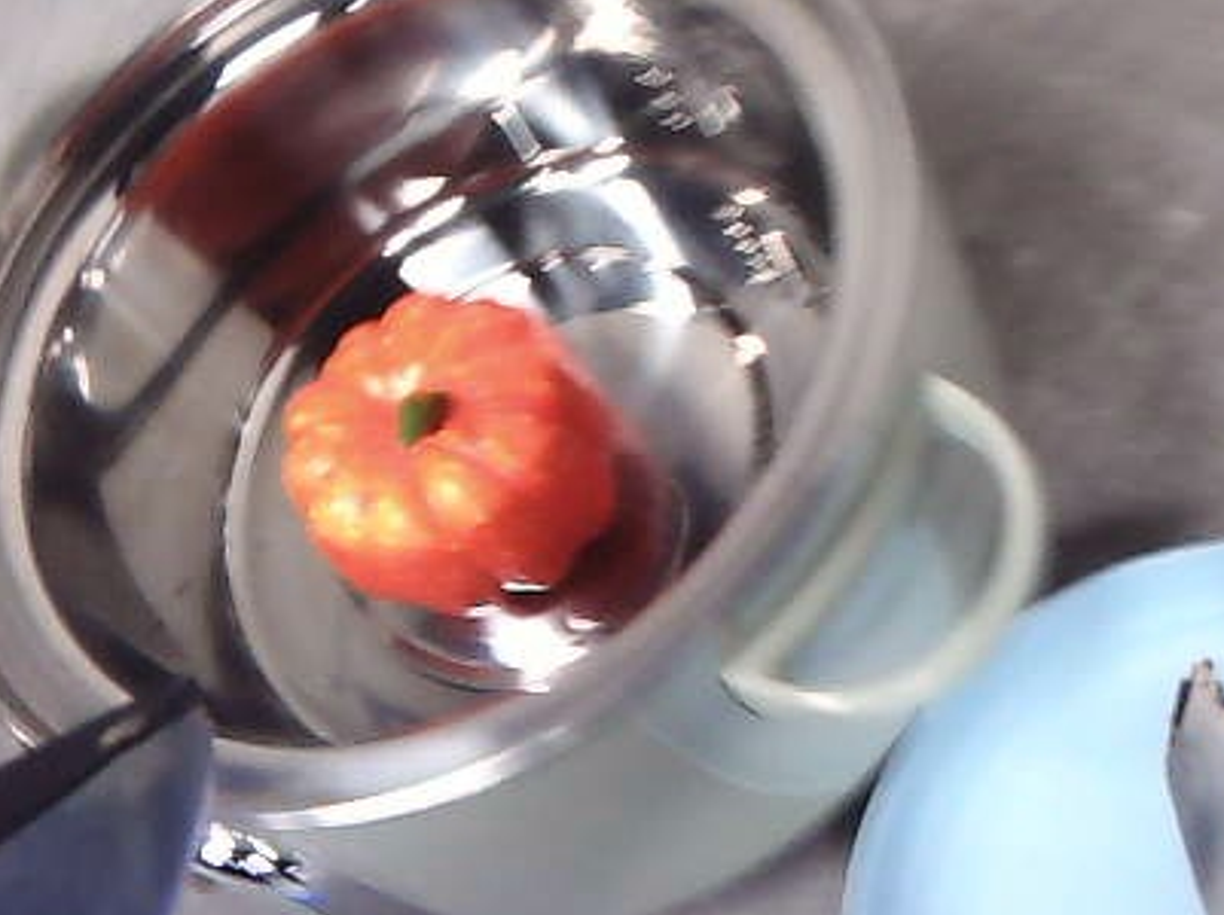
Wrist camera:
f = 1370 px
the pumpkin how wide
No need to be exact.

7 cm.

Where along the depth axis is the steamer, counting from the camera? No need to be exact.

24 cm.

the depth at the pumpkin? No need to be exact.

32 cm.

